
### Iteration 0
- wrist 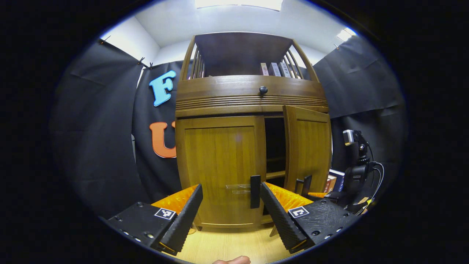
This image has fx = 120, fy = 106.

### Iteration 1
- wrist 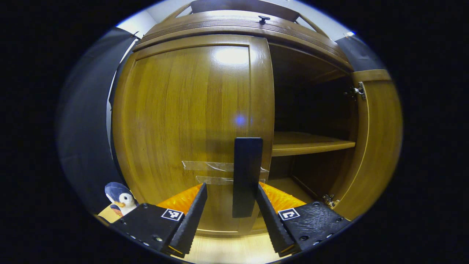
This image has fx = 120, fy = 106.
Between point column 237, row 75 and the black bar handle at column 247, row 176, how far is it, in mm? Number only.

138

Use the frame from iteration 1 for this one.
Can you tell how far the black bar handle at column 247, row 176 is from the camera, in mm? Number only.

120

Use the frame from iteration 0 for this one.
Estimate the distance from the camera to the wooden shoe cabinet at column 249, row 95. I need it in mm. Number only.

319

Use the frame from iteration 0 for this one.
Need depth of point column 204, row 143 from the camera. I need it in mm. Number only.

308

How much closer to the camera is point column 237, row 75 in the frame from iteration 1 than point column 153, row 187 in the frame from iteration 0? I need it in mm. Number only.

539

